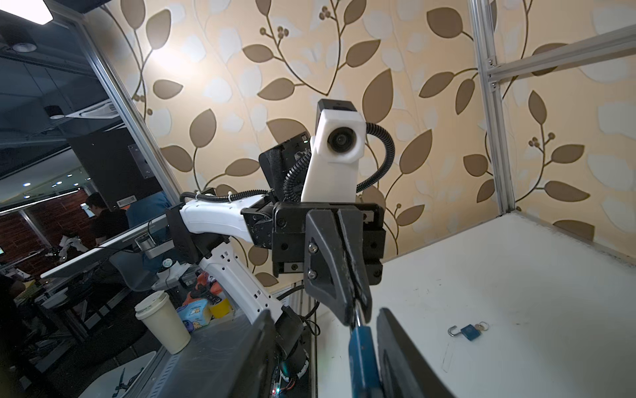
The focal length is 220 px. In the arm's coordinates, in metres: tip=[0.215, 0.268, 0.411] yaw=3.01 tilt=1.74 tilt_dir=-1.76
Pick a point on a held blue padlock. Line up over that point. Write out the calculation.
Held blue padlock: pixel (361, 358)
Where the gripper would land: below the picture
Gap right in the picture ≈ 0.010 m
Gap up in the picture ≈ -0.008 m (measured parallel to the ground, though from here the point appears above the landing spot)
Picture right, in the arm's axes = (cos(yaw), sin(yaw)) = (cos(3.01), sin(3.01)) = (-0.991, 0.131)
Picture up, in the arm's axes = (-sin(yaw), cos(yaw)) = (-0.131, -0.991)
Move = gap right · picture right + gap up · picture up = 0.010 · (-0.991, 0.131) + (-0.008) · (-0.131, -0.991) = (-0.009, 0.009) m
Target = tip + move = (0.215, 0.268) + (-0.009, 0.009) = (0.206, 0.277) m
Distance to move = √((-0.009)² + 0.009²) = 0.013 m
Lined up already (within 0.02 m)? 0.013 < 0.02, so yes
